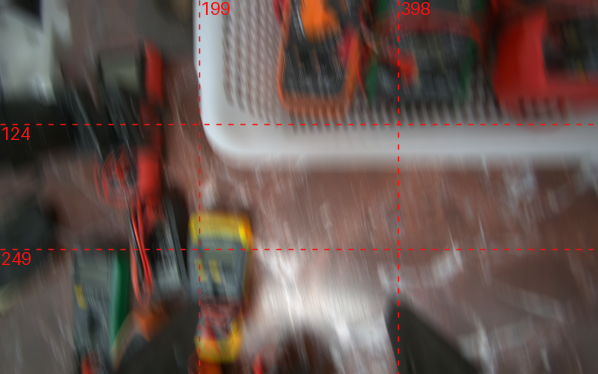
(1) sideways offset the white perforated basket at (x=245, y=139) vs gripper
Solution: left 39 millimeters
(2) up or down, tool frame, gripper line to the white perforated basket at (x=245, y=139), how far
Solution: up 45 millimeters
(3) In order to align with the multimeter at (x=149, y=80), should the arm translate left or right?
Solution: left
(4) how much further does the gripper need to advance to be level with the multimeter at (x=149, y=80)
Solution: 233 millimeters
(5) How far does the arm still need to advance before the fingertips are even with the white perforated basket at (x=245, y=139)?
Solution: 104 millimeters
